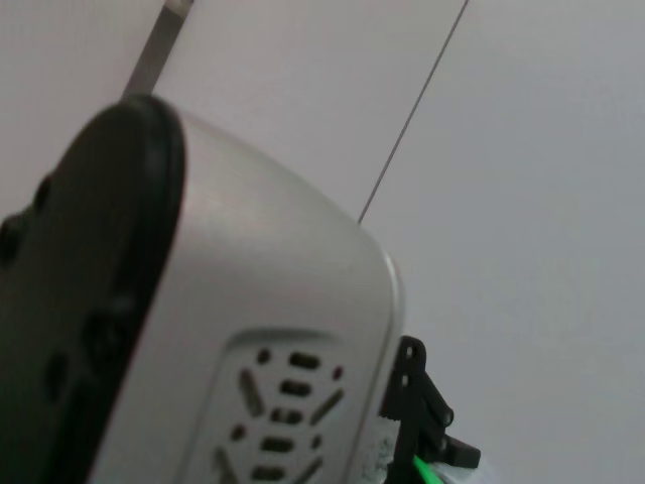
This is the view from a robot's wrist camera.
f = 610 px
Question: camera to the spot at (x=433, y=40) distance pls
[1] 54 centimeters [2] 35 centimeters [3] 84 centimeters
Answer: [1] 54 centimeters

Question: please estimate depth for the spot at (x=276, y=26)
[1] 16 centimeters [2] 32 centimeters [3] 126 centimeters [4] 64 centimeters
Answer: [4] 64 centimeters

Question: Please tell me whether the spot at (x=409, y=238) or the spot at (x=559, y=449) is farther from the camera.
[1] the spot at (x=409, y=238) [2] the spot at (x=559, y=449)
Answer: [1] the spot at (x=409, y=238)

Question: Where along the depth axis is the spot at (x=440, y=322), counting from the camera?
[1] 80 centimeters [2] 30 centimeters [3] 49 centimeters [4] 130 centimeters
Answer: [3] 49 centimeters

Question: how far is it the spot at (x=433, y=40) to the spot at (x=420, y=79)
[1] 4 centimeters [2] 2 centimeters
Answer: [1] 4 centimeters

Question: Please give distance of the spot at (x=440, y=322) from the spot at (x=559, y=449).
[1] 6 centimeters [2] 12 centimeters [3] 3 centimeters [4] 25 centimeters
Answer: [2] 12 centimeters

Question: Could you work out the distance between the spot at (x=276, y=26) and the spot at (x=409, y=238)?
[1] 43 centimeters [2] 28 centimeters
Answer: [2] 28 centimeters

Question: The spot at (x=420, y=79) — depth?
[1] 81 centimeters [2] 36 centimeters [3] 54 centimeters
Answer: [3] 54 centimeters

